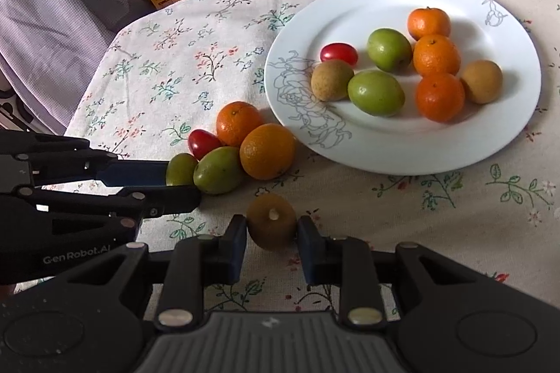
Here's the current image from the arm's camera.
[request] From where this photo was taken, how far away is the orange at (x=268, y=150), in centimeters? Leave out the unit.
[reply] 18.5
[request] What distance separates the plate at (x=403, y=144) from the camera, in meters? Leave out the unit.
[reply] 0.172
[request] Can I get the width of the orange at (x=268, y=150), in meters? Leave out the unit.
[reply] 0.035
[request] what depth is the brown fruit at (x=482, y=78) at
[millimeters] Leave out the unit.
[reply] 155
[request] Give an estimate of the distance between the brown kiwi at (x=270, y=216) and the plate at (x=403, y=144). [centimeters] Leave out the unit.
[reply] 8.7
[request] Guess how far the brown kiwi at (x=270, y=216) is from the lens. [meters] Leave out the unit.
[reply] 0.143
